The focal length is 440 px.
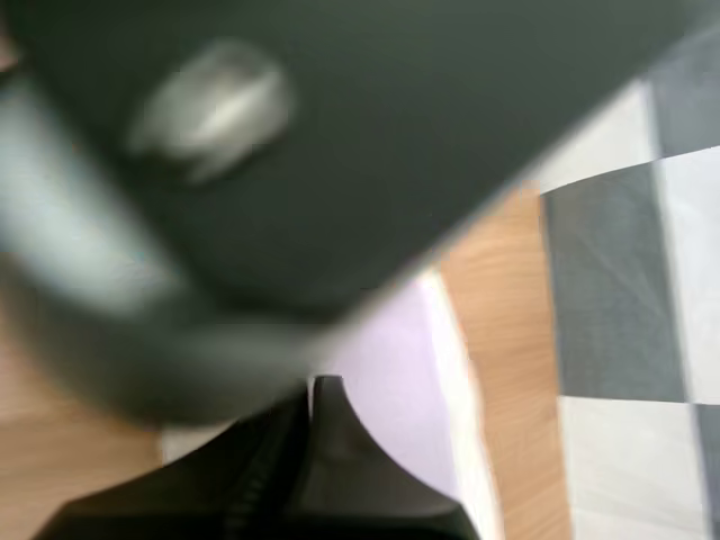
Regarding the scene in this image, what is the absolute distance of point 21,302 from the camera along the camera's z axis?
14.5cm

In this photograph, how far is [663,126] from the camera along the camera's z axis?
0.276 meters

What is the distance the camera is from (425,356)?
0.819 ft

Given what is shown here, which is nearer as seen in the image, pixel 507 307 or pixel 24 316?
pixel 24 316

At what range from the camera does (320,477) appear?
0.062m

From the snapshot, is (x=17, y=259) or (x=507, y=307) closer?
(x=17, y=259)

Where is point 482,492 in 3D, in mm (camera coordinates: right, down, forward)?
(73, 134, 266)

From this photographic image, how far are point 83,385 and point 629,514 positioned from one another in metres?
0.335

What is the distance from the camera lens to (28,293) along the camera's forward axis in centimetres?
14.5

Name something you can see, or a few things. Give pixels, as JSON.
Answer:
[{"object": "lid", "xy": [394, 377]}]

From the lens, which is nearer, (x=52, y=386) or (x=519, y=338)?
(x=52, y=386)

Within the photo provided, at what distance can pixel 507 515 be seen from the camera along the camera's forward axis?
279 mm

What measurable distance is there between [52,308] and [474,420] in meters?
0.228

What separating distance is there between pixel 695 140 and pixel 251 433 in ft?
1.023

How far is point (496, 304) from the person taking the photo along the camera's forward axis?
11.56 inches

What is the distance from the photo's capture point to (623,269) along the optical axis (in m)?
0.295

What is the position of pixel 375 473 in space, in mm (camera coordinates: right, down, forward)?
(2, 29, 64)
